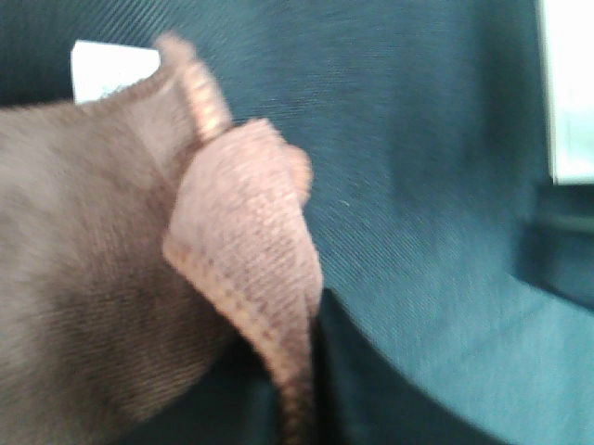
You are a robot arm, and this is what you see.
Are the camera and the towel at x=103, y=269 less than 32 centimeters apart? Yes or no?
Yes
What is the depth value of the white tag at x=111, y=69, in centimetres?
Somewhere near 14.8 centimeters.
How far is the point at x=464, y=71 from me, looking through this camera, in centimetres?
Depth: 27.0 centimeters.
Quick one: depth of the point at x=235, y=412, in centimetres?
Approximately 6.7 centimeters.
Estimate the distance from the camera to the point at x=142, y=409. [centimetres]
It's about 13.9 centimeters away.
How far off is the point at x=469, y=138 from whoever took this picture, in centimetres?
Looks like 27.8 centimeters.
